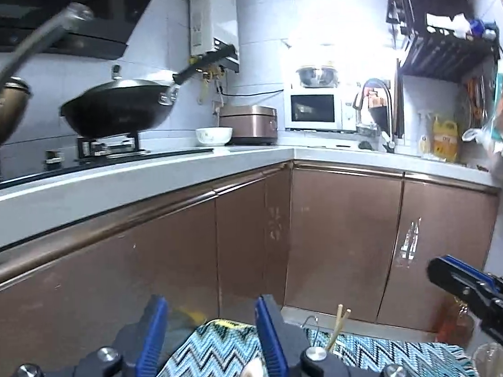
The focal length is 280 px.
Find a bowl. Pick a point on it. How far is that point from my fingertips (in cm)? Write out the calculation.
Where the fingertips would meet: pixel (211, 301), depth ≈ 13.1 cm
Bowl: pixel (214, 136), depth ≈ 123.5 cm
Ahead = object depth − fingertip depth = 123.5 − 13.1 = 110.4 cm
Right of the fingertips ≈ 1.2 cm
Down from the fingertips ≈ -46.7 cm
Distance = √(ahead² + right² + down²) = √(110.4² + 1.2² + (-46.7)²) = 119.9 cm
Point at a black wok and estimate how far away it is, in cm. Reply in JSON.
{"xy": [121, 106], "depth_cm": 55.3}
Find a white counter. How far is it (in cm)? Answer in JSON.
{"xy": [81, 196], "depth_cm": 27.4}
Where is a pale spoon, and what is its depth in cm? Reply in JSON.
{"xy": [252, 376], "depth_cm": 25.5}
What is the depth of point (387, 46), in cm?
104.9
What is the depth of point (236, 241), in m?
0.663
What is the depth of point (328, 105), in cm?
131.4
